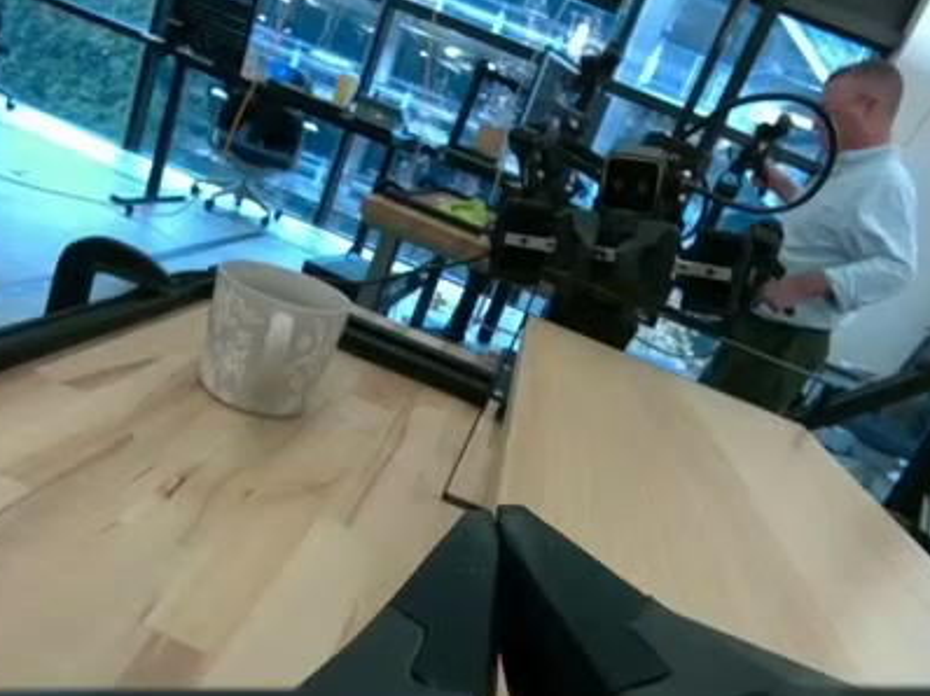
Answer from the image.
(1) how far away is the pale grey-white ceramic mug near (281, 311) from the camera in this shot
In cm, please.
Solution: 52 cm.
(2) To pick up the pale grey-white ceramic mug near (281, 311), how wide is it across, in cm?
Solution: 9 cm.
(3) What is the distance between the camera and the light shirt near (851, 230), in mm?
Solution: 2087 mm.
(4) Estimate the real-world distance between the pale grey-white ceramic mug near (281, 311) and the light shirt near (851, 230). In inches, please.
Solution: 82 in.
